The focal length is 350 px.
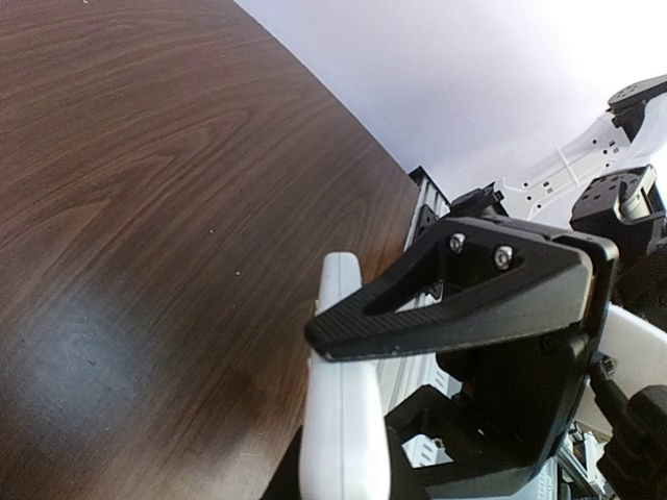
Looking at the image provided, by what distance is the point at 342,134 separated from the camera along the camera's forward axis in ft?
1.741

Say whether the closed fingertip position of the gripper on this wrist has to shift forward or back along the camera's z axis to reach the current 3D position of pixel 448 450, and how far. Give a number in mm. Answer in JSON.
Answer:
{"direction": "forward", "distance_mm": 37}

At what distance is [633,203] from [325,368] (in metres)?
0.224

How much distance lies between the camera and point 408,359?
379 millimetres

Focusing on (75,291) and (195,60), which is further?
(195,60)

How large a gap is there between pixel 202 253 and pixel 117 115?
15.7 centimetres

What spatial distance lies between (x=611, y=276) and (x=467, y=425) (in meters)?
0.080

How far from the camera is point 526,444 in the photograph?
0.110 metres

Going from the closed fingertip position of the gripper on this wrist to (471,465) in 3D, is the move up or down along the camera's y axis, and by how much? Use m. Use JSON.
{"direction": "down", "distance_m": 0.020}

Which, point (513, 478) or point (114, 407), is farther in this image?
point (114, 407)

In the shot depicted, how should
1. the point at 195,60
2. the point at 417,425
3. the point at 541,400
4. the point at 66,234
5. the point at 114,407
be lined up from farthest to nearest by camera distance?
the point at 195,60 > the point at 66,234 > the point at 114,407 > the point at 417,425 > the point at 541,400

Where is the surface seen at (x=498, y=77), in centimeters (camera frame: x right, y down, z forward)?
(28.2, -33.0, 53.1)

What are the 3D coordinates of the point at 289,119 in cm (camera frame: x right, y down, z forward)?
(-7.2, -19.1, 44.5)

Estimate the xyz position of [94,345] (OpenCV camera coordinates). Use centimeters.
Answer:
(-15.3, 5.2, 17.5)

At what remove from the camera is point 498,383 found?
0.124 meters

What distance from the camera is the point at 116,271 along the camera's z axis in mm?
206

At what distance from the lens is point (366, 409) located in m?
0.068

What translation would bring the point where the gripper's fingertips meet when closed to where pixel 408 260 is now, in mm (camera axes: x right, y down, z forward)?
(21, -53, 23)

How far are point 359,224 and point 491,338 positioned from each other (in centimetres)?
36.6

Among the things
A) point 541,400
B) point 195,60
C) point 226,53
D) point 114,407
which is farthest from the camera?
point 226,53

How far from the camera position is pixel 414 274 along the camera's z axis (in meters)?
0.114

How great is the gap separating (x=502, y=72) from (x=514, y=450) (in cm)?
62.2

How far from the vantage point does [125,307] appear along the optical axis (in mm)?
201

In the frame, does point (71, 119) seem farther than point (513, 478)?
Yes

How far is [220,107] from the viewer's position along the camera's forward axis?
1.177 feet

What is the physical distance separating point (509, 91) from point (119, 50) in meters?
0.612

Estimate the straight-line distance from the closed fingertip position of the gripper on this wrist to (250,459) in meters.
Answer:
0.160
